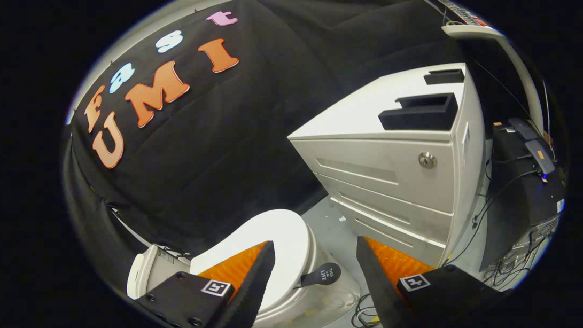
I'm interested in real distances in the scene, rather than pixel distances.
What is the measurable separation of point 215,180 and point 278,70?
96.7 centimetres

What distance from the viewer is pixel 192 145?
99.1 cm

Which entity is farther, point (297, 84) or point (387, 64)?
point (297, 84)

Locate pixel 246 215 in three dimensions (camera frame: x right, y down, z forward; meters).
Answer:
(-0.365, 0.448, 1.288)

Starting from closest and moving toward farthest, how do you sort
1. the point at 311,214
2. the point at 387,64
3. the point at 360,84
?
1. the point at 387,64
2. the point at 360,84
3. the point at 311,214

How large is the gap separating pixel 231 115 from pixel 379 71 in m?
1.00

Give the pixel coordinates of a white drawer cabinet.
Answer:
[395, 188]

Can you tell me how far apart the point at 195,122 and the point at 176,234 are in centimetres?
101.2

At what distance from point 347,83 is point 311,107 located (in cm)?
34.5

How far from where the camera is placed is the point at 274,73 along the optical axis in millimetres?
1066

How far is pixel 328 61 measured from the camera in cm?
107.0

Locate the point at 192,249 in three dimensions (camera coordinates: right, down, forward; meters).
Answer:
(-0.907, 0.822, 1.186)

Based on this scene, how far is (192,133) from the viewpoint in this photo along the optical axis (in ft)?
3.18

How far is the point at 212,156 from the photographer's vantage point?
106.6 cm

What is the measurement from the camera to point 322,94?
1230 mm

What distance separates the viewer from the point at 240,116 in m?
1.07

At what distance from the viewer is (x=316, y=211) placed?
1341 mm

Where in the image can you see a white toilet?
(282, 295)

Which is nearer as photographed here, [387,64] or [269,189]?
[387,64]
